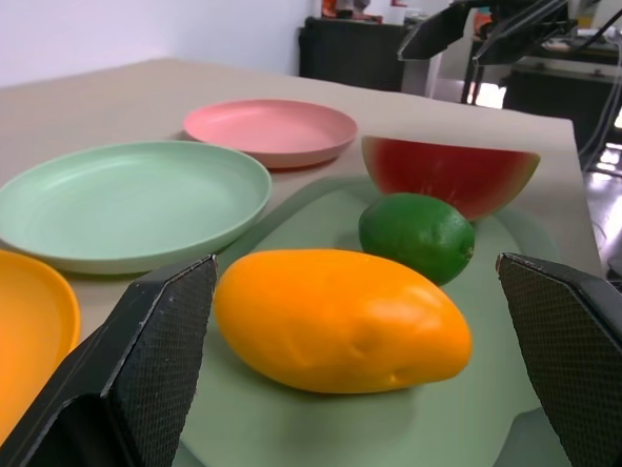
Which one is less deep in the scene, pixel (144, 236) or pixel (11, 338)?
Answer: Pixel (11, 338).
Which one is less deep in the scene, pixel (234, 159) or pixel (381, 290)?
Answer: Pixel (381, 290).
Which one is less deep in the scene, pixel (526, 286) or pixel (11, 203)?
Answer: Pixel (526, 286).
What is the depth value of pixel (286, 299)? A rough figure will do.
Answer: 16 cm.
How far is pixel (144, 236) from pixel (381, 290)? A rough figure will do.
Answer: 19 cm.
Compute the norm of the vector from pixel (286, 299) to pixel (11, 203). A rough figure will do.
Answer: 27 cm.
